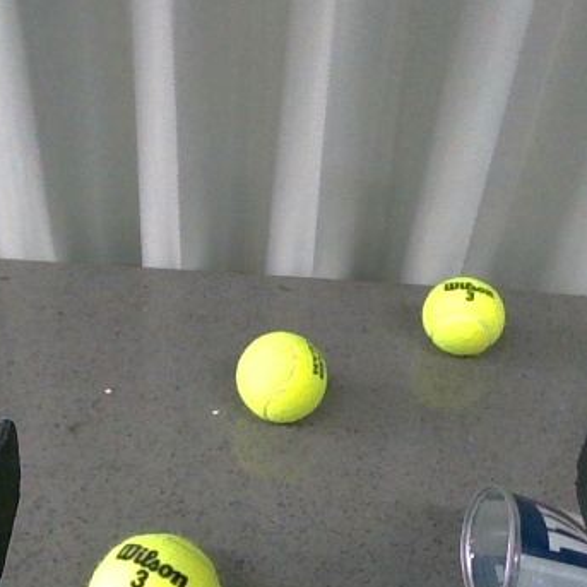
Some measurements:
(1) Depth reading at the can at (529, 567) (cm)? Number only.
Solution: 33.0
(2) Is the can at (529, 567) further left than the gripper is?
Solution: No
(3) State the up/down offset of the can at (529, 567) from the gripper's pointing line in the tool frame. [cm] Number only. Count down as positive.
Solution: +20.5
